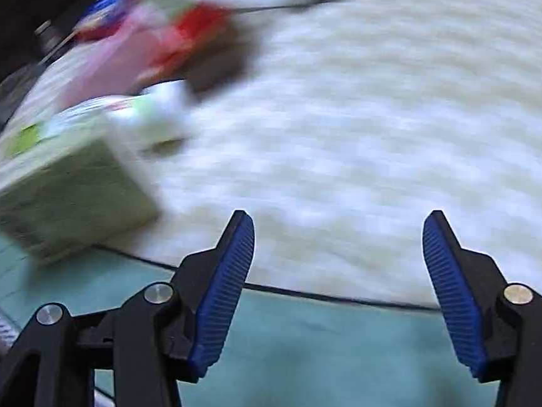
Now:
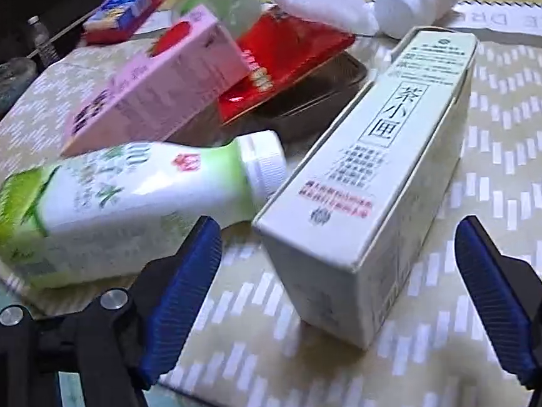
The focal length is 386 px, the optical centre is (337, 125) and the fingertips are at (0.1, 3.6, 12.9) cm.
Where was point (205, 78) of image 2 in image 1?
[140, 55]
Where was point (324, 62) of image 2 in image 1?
[215, 32]
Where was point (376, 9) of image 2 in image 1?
out of view
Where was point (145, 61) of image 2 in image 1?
[106, 49]
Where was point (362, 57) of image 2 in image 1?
[263, 24]
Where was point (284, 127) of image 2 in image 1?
[195, 79]
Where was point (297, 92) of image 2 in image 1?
[205, 54]
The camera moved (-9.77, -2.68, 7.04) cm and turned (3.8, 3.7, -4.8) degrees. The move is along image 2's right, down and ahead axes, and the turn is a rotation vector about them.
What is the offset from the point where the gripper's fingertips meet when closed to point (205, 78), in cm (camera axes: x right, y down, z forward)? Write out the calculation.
Match in image 1: (140, 55)
Lens distortion: too large to triangulate
Depth: about 20.7 cm
Right of the camera: about -7.4 cm
Down from the camera: about -2.6 cm
From the fingertips = (right, down, depth) - fingertips = (-7.4, -2.6, 20.7) - (0.1, 3.6, 12.9) = (-7.5, -6.2, 7.8) cm
Between the fingers? no
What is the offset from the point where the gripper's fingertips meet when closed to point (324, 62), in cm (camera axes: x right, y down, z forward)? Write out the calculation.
Match in image 1: (215, 32)
Lens distortion: small
With the camera's turn undone = (215, 32) rotated by (-3.8, -3.7, 4.8) degrees = (196, 46)
Shift in x = 196 - 324 = -128 px
Pixels from centre = 196 - 337 = -141 px
Depth = (focal length * move right - pixels from centre * move ahead) / shift = (386 * (-9.77) - (-141) * 7.04) / (-128) = (-3771.22 - (-992.64)) / (-128) = -2778.58 / (-128) = 21.7 cm
Right of the camera = (x - centre x) * depth / focal length = (324 - 337) * 21.7 / 386 = -0.7 cm
Down from the camera = (y - centre y) * depth / focal length = (62 - 125) * 21.7 / 386 = -3.5 cm
From the fingertips = (right, down, depth) - fingertips = (-0.7, -3.5, 21.7) - (0.1, 3.6, 12.9) = (-0.8, -7.1, 8.8) cm
Between the fingers? no
